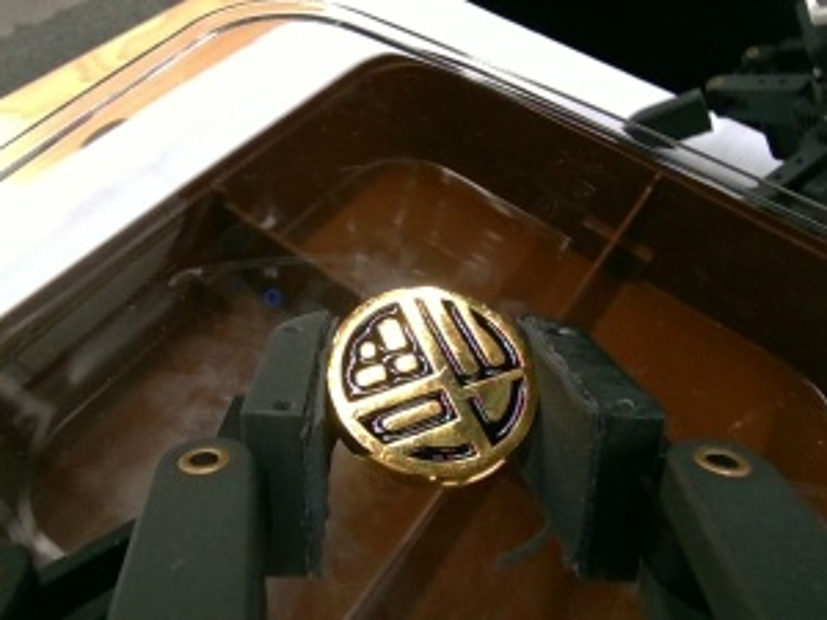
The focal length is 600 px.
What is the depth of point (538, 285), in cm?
27.6
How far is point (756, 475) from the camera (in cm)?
6.5
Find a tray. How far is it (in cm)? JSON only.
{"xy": [753, 235], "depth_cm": 23.6}
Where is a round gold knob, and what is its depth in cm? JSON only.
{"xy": [428, 381], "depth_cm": 9.2}
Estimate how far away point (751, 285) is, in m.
0.249
